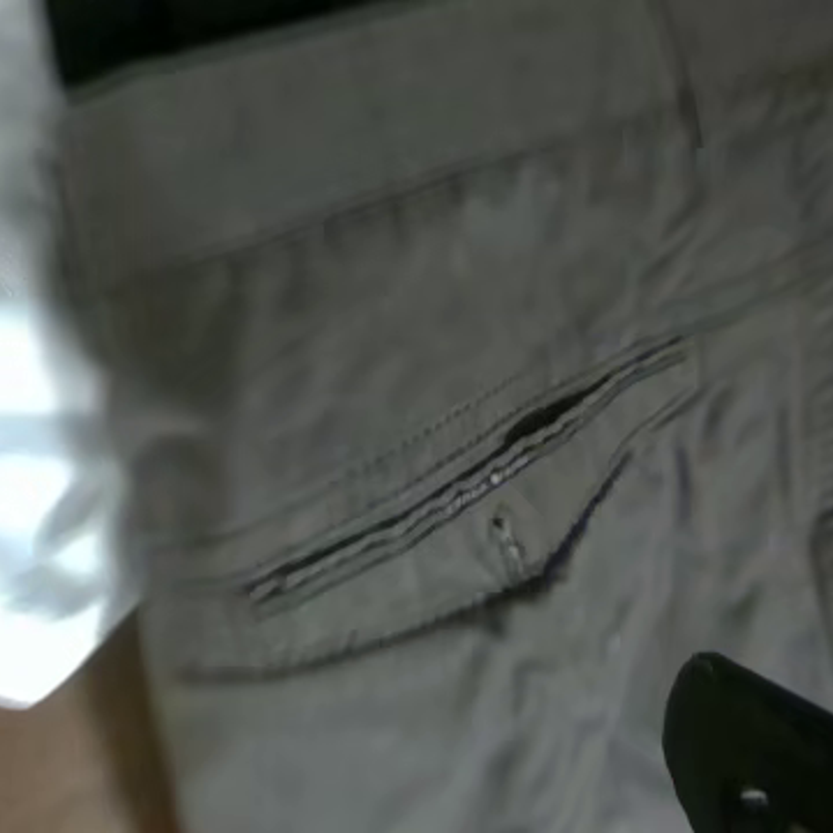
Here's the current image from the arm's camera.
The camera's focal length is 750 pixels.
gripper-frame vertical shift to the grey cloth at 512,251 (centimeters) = up: 3.3
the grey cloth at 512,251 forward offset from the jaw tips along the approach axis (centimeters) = 10.4
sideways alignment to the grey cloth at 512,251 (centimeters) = right: 4.5
